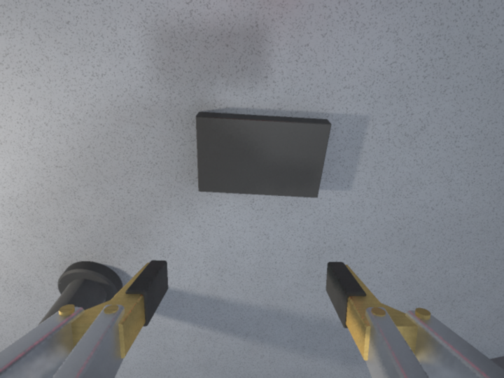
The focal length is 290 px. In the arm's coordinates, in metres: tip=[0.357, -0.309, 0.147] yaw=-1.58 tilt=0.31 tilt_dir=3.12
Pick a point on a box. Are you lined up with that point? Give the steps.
Box: pixel (260, 154)
Where the gripper would land: (251, 142)
Error right in the image ≈ 0.010 m
Error up in the image ≈ -0.014 m
Image right, in the arm's axes = (cos(yaw), sin(yaw)) = (cos(-1.58), sin(-1.58)) = (-0.009, -1.000)
Image up, in the arm's axes = (-sin(yaw), cos(yaw)) = (1.000, -0.009)
Move = error right · image right + error up · image up = 0.010 · (-0.009, -1.000) + (-0.014) · (1.000, -0.009) = (-0.014, -0.010) m
Goal = tip + move = (0.357, -0.309) + (-0.014, -0.010) = (0.343, -0.319) m
Length of the move = √((-0.014)² + (-0.010)²) = 0.017 m
Lined up (within 0.02 m)? 0.017 < 0.02, so yes
